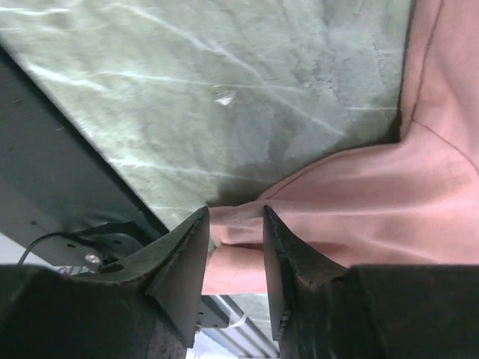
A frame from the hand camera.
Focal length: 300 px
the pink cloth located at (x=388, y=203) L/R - right
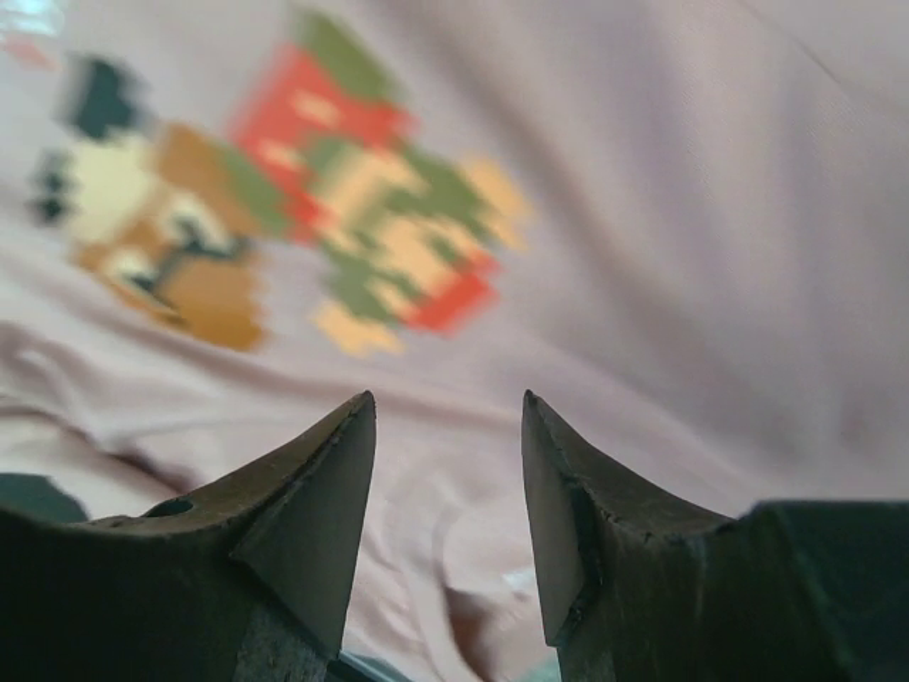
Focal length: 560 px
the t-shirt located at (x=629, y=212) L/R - right
